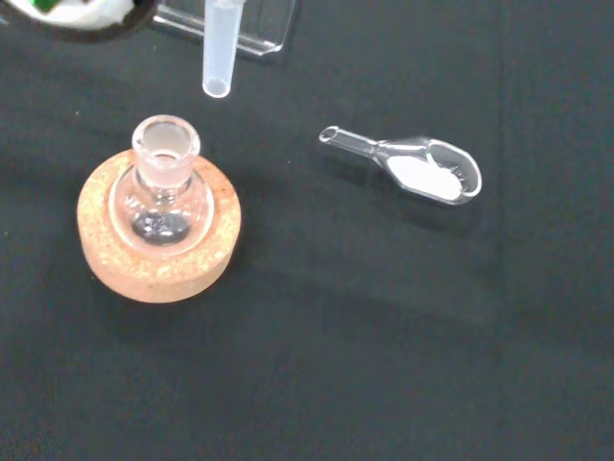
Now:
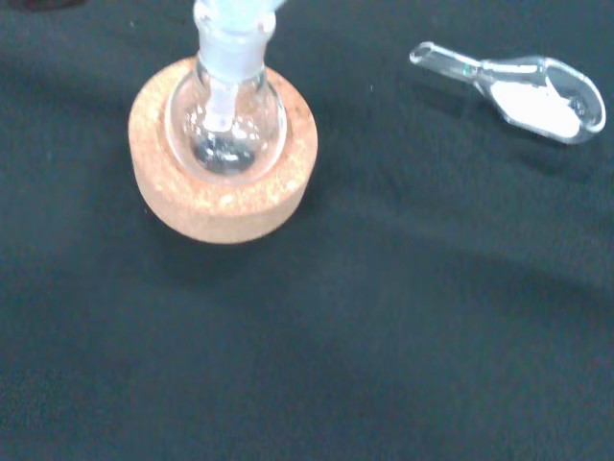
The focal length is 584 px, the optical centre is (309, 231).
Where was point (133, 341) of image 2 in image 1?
[84, 393]
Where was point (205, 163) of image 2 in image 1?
[145, 239]
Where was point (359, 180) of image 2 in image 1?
[278, 242]
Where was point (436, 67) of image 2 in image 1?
[341, 145]
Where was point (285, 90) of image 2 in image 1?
[212, 174]
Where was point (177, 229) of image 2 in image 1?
[122, 292]
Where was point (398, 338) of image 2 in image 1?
[312, 377]
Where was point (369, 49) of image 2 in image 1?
[286, 128]
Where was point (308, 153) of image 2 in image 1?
[232, 226]
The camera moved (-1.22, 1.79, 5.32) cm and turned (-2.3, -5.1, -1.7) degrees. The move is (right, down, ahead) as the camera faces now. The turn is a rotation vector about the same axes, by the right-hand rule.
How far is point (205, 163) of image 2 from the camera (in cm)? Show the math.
In image 1: (145, 239)
Lens distortion: small
Without the rotation = (145, 239) rotated by (2.3, 5.1, 1.7) degrees = (200, 212)
Parallax in y = 212 − 163 = 49 px
Pixels from centre = 212 − 231 = -19 px
Depth = (focal length × move down − pixels from centre × move ahead) ÷ parallax = (584 × 1.79 − (-19) × 5.32) ÷ 49 = (1045.36 − (-101.08)) ÷ 49 = 1146.44 ÷ 49 = 23.4 cm
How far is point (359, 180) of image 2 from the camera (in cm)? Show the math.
In image 1: (278, 242)
Lens distortion: small
Without the rotation = (278, 242) rotated by (2.3, 5.1, 1.7) degrees = (330, 218)
Parallax in y = 218 − 180 = 38 px
Pixels from centre = 218 − 231 = -13 px
Depth = (focal length × move down − pixels from centre × move ahead) ÷ parallax = (584 × 1.79 − (-13) × 5.32) ÷ 38 = (1045.36 − (-69.16)) ÷ 38 = 1114.52 ÷ 38 = 29.3 cm
